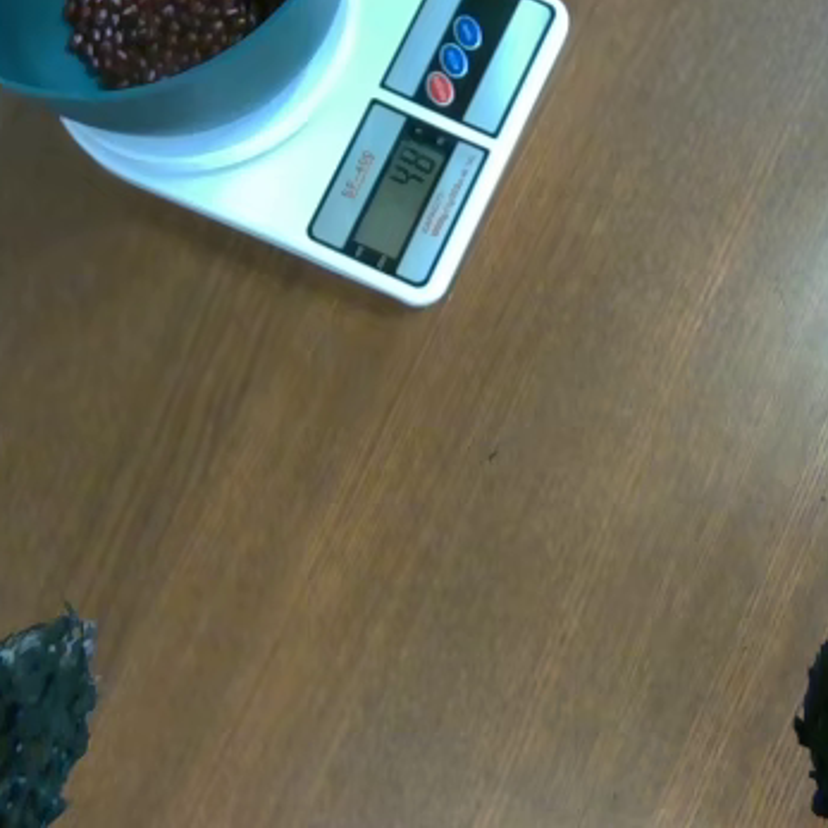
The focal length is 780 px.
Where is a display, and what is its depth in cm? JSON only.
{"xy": [416, 168], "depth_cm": 33.1}
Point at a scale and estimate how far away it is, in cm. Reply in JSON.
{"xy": [351, 172], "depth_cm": 33.0}
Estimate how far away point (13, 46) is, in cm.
30.6
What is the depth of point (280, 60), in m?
0.28
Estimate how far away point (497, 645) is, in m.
0.32
